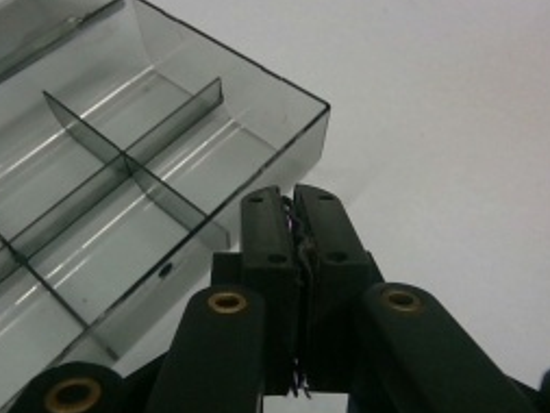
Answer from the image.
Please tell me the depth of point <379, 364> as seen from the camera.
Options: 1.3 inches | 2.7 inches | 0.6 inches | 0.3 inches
2.7 inches
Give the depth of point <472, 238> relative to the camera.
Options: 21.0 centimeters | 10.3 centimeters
21.0 centimeters
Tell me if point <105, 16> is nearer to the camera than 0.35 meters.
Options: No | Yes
Yes
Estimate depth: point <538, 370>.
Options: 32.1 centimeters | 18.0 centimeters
18.0 centimeters
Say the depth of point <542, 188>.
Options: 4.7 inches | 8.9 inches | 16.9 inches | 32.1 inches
8.9 inches
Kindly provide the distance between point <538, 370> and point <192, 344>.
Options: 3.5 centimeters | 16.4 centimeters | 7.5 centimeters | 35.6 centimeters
16.4 centimeters
